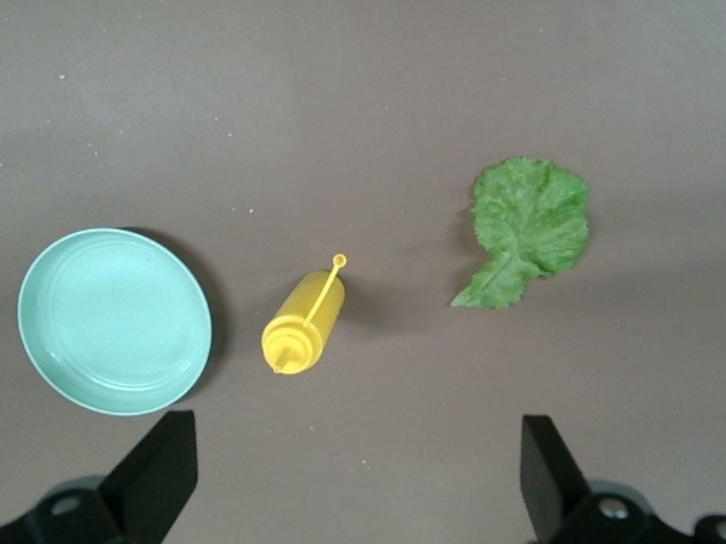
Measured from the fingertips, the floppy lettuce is 40.3cm away.
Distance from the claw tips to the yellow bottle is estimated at 26.2cm.
